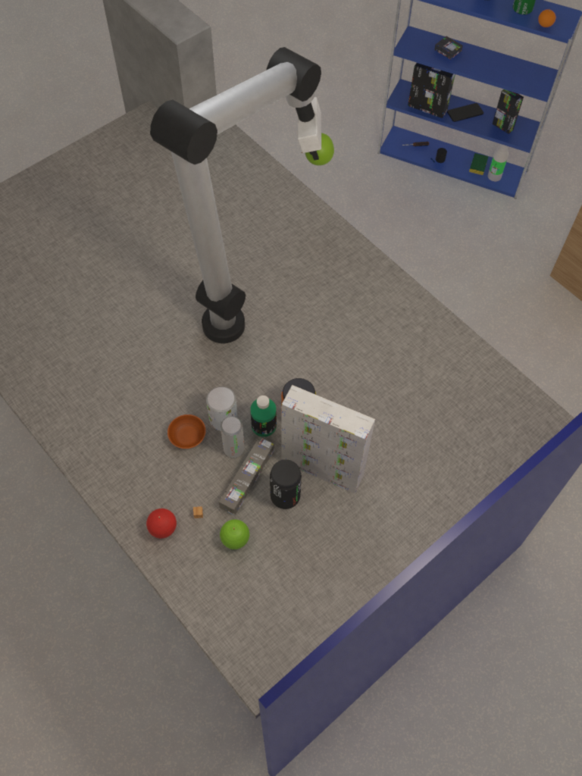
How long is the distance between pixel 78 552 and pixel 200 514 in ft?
3.349

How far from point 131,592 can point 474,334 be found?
1417mm

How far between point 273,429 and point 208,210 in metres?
0.601

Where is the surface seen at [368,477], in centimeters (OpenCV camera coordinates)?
(19.5, 22.3, 211.1)

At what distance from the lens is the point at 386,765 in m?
2.559

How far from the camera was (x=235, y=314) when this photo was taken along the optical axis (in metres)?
2.229

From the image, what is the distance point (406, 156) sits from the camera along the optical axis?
12.456 ft

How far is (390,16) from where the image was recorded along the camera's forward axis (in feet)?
14.132

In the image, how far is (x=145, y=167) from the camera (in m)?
2.625

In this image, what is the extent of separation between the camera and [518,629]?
2.767 m

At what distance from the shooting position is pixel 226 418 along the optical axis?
2038mm

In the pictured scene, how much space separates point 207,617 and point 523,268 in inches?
86.97

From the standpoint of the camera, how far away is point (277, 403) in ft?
7.261

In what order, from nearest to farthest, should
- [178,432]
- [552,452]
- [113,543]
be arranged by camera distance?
[552,452] < [178,432] < [113,543]

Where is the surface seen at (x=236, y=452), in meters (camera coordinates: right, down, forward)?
(-0.136, 0.162, 2.106)

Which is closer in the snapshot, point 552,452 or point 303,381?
point 552,452

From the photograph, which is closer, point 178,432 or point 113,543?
point 178,432
